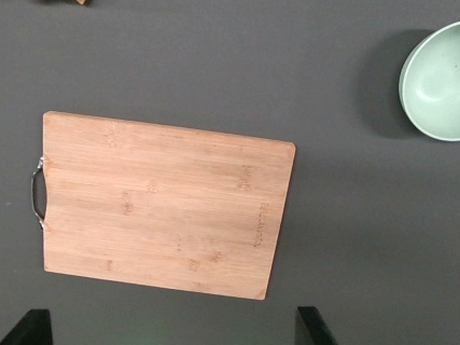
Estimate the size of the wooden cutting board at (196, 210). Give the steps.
Real size ≈ 32.4 cm
Endpoints: (48, 191), (281, 221)
Size in pixels = √((281 − 48)² + (221 − 191)²) = 235 px
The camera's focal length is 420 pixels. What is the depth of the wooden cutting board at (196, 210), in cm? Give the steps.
Depth = focal length × real size ÷ size in pixels = 420 × 32.4 ÷ 235 = 57.9 cm
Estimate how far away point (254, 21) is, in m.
0.505
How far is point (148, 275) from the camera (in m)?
0.612
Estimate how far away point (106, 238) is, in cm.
59.6
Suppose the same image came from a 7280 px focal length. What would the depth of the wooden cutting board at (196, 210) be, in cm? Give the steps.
Depth = focal length × real size ÷ size in pixels = 7280 × 32.4 ÷ 235 = 1003.7 cm
